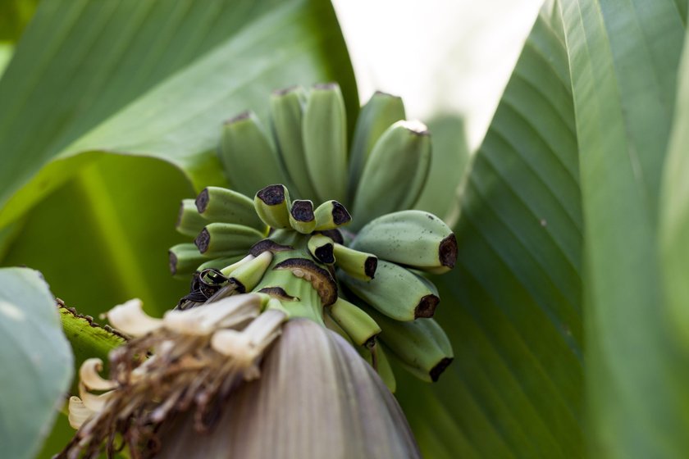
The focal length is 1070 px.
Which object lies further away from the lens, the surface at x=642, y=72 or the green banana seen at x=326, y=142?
green banana seen at x=326, y=142
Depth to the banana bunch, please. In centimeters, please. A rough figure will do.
73
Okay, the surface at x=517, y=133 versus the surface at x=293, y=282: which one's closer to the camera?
surface at x=293, y=282
